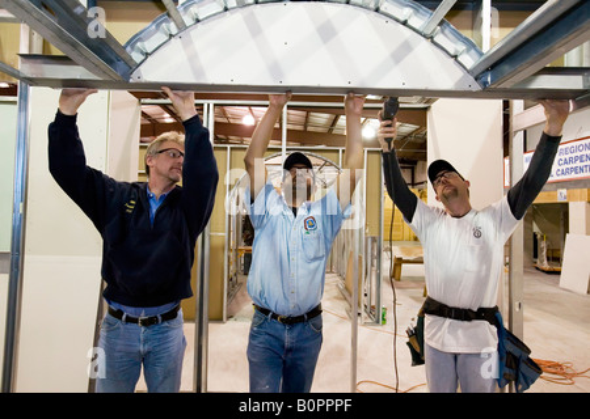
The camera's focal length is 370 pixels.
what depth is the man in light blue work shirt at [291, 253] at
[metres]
about 1.713 metres
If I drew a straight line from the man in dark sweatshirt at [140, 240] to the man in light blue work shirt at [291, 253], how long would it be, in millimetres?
about 655 millimetres
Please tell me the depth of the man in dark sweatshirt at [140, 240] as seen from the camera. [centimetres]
about 155.9 centimetres
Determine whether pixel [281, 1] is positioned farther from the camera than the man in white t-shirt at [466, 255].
nope
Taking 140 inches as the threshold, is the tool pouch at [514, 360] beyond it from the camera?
nope
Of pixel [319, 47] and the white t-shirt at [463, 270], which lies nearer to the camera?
pixel [319, 47]
